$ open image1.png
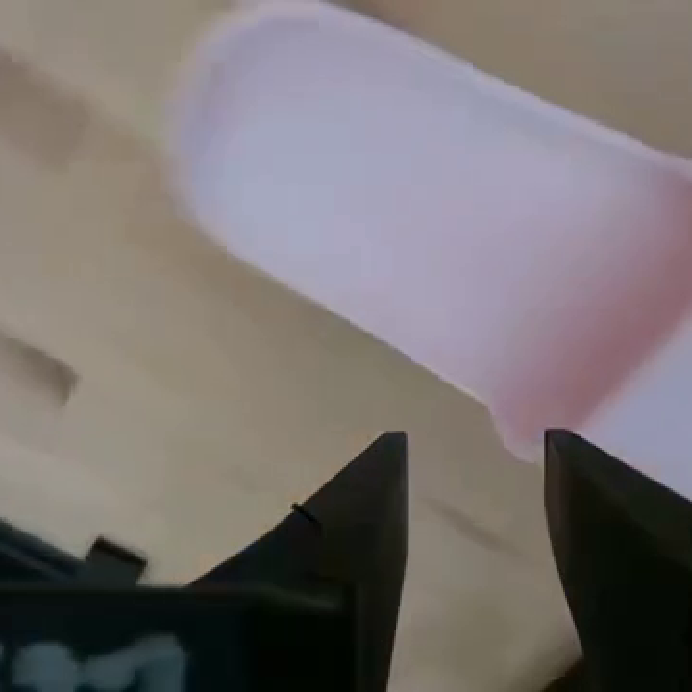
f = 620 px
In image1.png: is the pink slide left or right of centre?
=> Right.
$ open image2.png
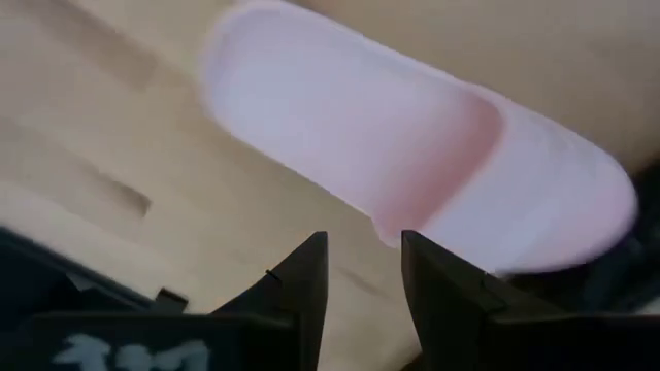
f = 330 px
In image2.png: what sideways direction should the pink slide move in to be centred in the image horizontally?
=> Left.
